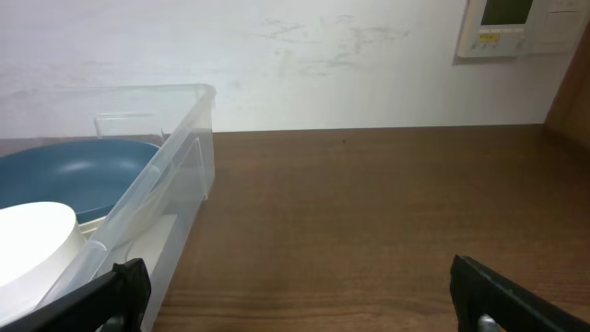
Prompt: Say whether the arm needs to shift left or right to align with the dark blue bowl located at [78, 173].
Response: Left, judging by the image.

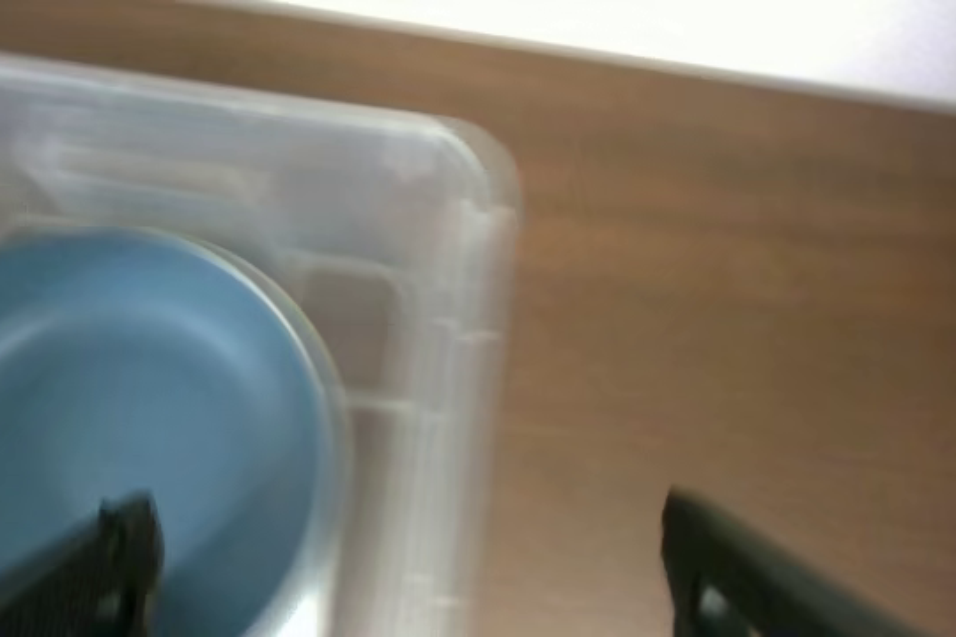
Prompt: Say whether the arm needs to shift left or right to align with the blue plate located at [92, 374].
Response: Left, judging by the image.

